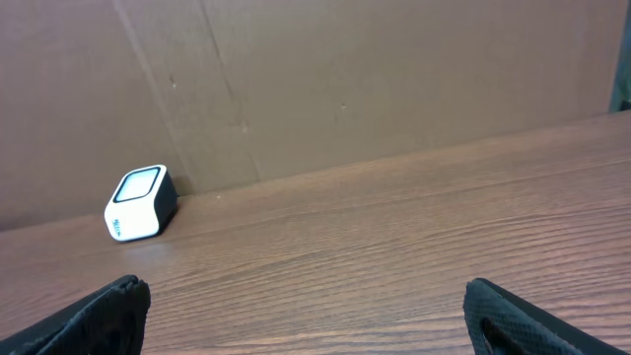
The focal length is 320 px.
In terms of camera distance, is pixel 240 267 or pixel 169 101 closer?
pixel 240 267

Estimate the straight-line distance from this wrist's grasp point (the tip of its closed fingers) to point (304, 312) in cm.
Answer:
25.8

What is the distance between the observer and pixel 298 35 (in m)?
0.544

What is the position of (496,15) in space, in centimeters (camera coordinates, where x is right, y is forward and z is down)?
(30.2, 52.1, -26.5)

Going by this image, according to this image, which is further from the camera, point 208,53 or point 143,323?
point 208,53

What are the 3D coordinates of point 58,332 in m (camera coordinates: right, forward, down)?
(-0.050, 0.062, 0.031)

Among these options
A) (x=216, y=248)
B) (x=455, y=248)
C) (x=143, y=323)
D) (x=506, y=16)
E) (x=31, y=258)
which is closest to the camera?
(x=143, y=323)

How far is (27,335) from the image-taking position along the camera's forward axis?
6.2cm

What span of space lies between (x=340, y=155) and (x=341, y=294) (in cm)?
34.1

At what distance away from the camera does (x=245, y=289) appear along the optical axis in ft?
1.246

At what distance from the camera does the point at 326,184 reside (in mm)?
583

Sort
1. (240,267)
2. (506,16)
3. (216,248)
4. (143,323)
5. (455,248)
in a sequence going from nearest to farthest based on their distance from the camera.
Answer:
(143,323) < (455,248) < (240,267) < (216,248) < (506,16)

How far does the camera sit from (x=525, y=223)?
37.4 cm

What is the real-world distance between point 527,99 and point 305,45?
1.367 feet

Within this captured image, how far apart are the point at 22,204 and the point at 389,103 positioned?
835 mm

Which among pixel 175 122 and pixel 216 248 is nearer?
pixel 216 248

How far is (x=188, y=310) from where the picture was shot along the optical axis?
1.214 feet

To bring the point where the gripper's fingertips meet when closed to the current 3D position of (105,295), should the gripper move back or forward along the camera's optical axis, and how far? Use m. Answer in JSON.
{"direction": "back", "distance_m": 0.018}

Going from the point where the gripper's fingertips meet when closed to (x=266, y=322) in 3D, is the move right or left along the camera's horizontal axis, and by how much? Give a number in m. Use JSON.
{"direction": "left", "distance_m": 0.047}

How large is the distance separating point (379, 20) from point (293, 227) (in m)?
0.368

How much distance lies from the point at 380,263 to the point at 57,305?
44.1 cm

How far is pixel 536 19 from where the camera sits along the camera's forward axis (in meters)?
0.523

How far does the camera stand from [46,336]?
61mm

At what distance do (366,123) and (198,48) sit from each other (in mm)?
330

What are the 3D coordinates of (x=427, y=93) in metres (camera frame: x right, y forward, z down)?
(0.209, 0.580, -0.151)

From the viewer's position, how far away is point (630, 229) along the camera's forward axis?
0.332m

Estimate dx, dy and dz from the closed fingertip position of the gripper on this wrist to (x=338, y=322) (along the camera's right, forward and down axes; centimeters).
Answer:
(2.5, 21.4, 10.7)
